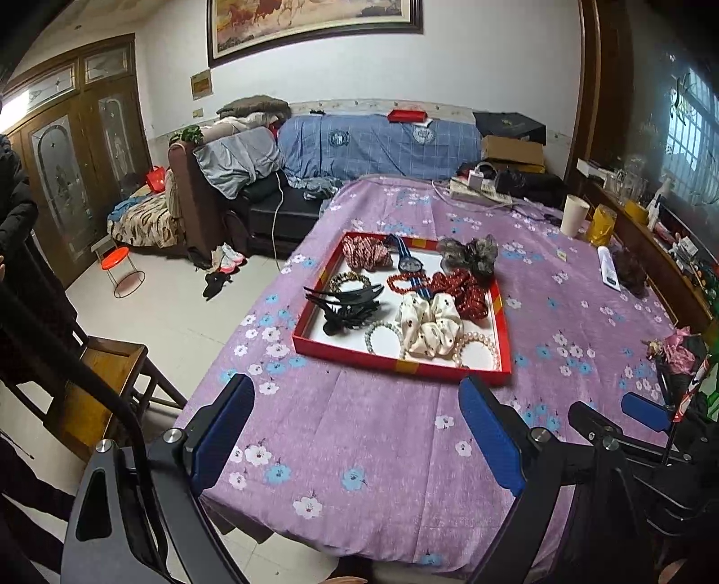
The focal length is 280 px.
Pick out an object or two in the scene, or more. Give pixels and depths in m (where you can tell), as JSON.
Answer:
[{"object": "pearl bracelet", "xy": [477, 348]}, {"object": "shallow red tray", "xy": [396, 363], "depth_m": 0.311}, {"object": "white spotted scrunchie", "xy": [429, 326], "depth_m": 0.333}, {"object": "red dotted scrunchie", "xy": [465, 290], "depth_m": 0.389}, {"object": "blue-strapped watch", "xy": [410, 265], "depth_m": 0.448}, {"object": "wooden chair", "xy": [118, 367]}]

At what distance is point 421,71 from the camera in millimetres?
1402

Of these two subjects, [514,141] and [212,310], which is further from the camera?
[212,310]

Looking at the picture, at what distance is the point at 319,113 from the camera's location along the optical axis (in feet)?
5.866

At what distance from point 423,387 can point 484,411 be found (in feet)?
0.762

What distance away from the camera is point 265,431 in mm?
259

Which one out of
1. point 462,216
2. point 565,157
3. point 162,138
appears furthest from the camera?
point 162,138

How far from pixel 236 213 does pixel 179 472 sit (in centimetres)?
188.5

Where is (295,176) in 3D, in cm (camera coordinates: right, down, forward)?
(-45.4, -90.6, 183.6)

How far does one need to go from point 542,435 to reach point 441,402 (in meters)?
0.241

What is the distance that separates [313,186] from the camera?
155.4 cm

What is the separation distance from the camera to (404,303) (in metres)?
0.339

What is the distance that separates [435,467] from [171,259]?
7.940ft

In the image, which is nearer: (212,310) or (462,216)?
(462,216)

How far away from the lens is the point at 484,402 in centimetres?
8.8

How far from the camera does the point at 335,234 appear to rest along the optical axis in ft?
1.811

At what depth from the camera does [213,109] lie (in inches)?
77.41

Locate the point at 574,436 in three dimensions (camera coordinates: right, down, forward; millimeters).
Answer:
(271, 169, 233)
